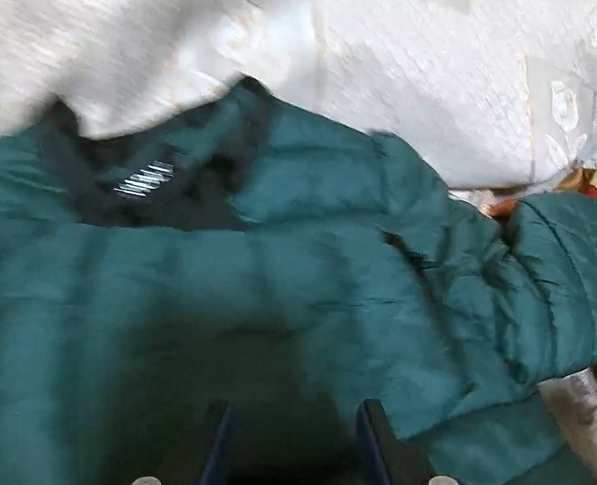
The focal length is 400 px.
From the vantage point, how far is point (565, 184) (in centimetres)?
41.8

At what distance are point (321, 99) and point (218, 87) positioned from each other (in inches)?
3.24

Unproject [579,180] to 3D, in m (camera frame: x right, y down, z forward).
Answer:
(0.361, -0.097, 0.422)

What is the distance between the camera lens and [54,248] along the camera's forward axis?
0.182 m

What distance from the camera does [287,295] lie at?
211 millimetres

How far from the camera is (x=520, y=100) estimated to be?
33.6 centimetres

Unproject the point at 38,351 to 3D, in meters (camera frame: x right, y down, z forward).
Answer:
(-0.118, 0.044, 0.148)

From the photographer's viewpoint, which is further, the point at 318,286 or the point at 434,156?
the point at 434,156

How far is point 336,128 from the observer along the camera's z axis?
0.937 ft

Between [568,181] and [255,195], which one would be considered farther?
[568,181]

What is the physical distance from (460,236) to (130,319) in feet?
0.777

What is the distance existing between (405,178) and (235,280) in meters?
0.158

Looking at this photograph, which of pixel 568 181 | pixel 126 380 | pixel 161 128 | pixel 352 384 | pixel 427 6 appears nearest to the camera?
pixel 126 380

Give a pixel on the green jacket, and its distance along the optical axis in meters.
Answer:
[142,315], 0.175 meters

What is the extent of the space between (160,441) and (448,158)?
12.52 inches

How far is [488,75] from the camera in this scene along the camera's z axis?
1.080ft

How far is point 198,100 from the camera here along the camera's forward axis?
26.5 cm

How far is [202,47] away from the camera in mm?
262
